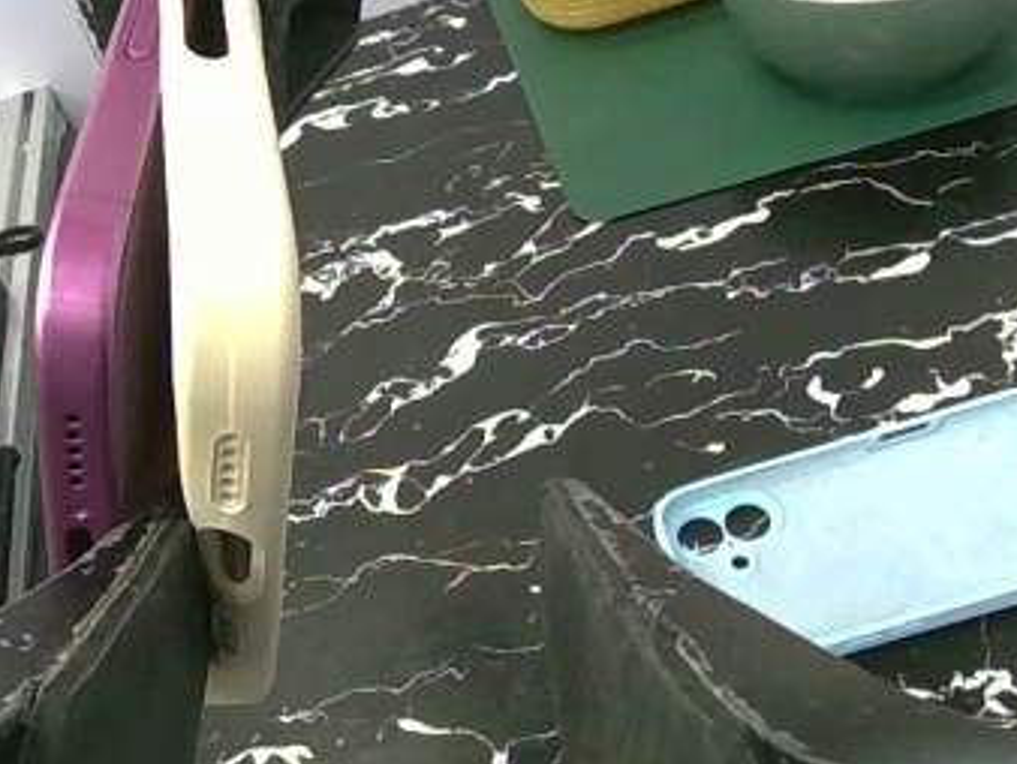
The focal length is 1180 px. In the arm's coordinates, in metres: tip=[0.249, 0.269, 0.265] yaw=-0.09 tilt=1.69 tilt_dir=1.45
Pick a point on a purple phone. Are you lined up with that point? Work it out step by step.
Purple phone: pixel (106, 251)
Where the gripper would land, going straight down: (374, 500)
Gap right in the image ~ -0.011 m
Gap up in the image ~ -0.012 m, ignoring height (the point only appears above the landing spot because of the viewpoint)
Image right, in the arm's axes = (cos(yaw), sin(yaw)) = (cos(-0.09), sin(-0.09)) = (0.996, -0.090)
Image up, in the arm's axes = (-sin(yaw), cos(yaw)) = (0.090, 0.996)
Move = gap right * image right + gap up * image up = -0.011 * (0.996, -0.090) + (-0.012) * (0.090, 0.996) = (-0.012, -0.011) m
Target = tip + move = (0.249, 0.269) + (-0.012, -0.011) = (0.237, 0.258) m
Distance to move = sqrt((-0.012)**2 + (-0.011)**2) = 0.016 m
Lined up (within 0.02 m)? 0.016 < 0.02, so yes
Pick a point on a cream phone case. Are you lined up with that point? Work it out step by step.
Cream phone case: pixel (233, 230)
Where the gripper would land, going straight down: (374, 500)
Gap right in the image ~ 0.000 m
Gap up in the image ~ -0.009 m, ignoring height (the point only appears above the landing spot because of the viewpoint)
Image right, in the arm's axes = (cos(yaw), sin(yaw)) = (cos(-0.09), sin(-0.09)) = (0.996, -0.090)
Image up, in the arm's axes = (-sin(yaw), cos(yaw)) = (0.090, 0.996)
Move = gap right * image right + gap up * image up = 0.000 * (0.996, -0.090) + (-0.009) * (0.090, 0.996) = (-0.001, -0.009) m
Target = tip + move = (0.249, 0.269) + (-0.001, -0.009) = (0.248, 0.260) m
Distance to move = sqrt((-0.001)**2 + (-0.009)**2) = 0.009 m
Lined up (within 0.02 m)? 0.009 < 0.02, so yes
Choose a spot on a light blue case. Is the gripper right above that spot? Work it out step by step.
Light blue case: pixel (982, 506)
Where the gripper would land, going straight down: (374, 500)
Gap right in the image ~ 0.154 m
Gap up in the image ~ 0.162 m
Image right, in the arm's axes = (cos(yaw), sin(yaw)) = (cos(-0.09), sin(-0.09)) = (0.996, -0.090)
Image up, in the arm's axes = (-sin(yaw), cos(yaw)) = (0.090, 0.996)
Move = gap right * image right + gap up * image up = 0.154 * (0.996, -0.090) + 0.162 * (0.090, 0.996) = (0.168, 0.147) m
Target = tip + move = (0.249, 0.269) + (0.168, 0.147) = (0.417, 0.416) m
Distance to move = sqrt(0.168**2 + 0.147**2) = 0.223 m
Lined up (within 0.02 m)? 0.223 >= 0.02, so no
